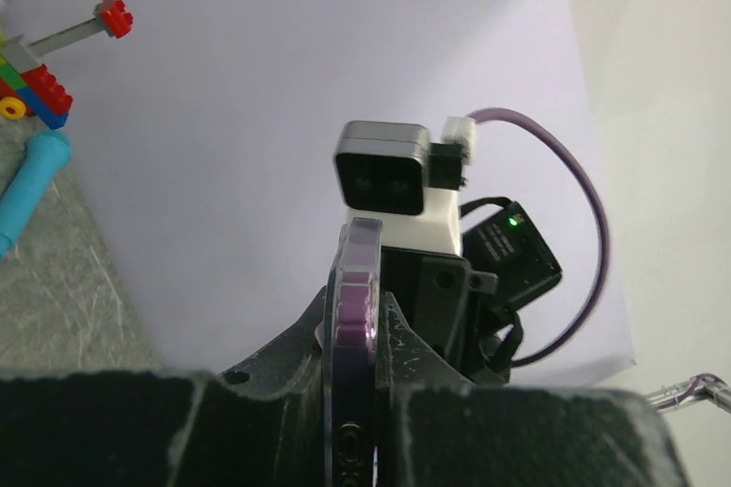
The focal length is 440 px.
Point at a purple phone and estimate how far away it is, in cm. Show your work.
Location: (351, 311)
Endpoints: (324, 351), (375, 353)
Span in the image = sqrt((375 - 324)^2 + (353 - 351)^2) = 51 px
Actual span ≈ 1.1 cm
Distance = focal length * actual span / span in the image = 440 * 1.1 / 51 = 9.5 cm
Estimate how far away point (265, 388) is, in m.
0.070
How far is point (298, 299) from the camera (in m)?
0.771
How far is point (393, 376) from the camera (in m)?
0.078
